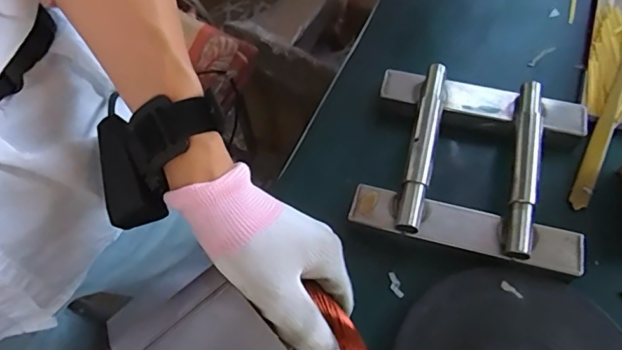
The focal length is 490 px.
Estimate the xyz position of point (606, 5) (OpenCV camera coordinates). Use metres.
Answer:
(0.346, -0.198, 0.568)

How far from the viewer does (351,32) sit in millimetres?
1253

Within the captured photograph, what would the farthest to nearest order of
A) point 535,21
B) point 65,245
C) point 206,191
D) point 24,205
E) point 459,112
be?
point 535,21 → point 459,112 → point 65,245 → point 24,205 → point 206,191

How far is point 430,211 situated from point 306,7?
0.929 metres

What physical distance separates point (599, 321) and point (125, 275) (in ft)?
1.337

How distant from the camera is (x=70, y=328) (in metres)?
0.483

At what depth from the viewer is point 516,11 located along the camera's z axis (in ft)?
1.933

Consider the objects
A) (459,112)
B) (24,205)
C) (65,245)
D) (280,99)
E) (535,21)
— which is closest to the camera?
(24,205)

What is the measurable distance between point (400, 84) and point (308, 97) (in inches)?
19.99

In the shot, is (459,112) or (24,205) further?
(459,112)

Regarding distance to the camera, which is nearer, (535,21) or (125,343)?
(125,343)

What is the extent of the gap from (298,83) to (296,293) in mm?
751

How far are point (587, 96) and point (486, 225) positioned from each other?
20.5 centimetres

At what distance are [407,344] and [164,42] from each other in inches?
11.52

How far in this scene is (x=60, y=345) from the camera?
0.456 m

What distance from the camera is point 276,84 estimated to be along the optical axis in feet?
3.307

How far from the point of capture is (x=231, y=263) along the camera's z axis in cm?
26.5

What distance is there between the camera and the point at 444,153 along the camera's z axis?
496 mm

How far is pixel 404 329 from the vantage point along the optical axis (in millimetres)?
401

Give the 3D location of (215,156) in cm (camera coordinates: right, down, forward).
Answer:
(-5.4, -1.0, 27.6)

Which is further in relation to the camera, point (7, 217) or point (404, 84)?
point (404, 84)

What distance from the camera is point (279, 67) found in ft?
3.195

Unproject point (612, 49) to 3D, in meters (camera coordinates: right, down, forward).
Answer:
(0.326, -0.136, 0.524)
